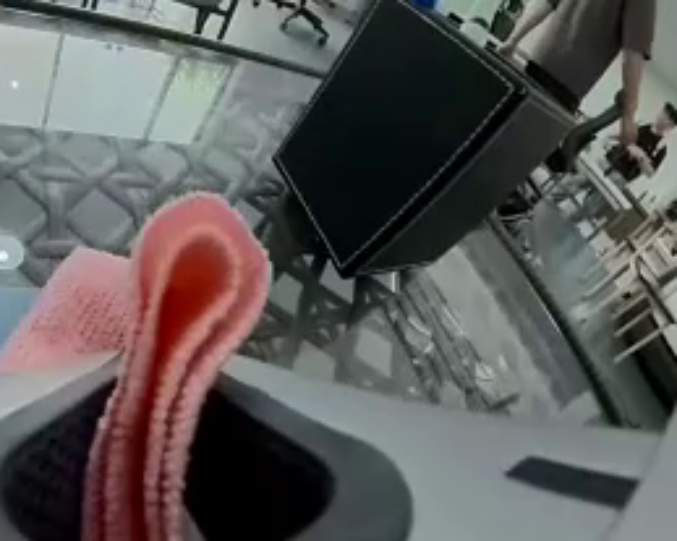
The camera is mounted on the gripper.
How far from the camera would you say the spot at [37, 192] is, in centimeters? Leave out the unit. 13.6
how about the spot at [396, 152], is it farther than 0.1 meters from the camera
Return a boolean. true
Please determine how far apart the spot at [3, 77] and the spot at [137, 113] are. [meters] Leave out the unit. 0.085
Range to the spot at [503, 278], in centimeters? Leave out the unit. 36.2
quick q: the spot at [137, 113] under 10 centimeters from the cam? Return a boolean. false
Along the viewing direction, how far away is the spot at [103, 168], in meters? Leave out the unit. 0.166
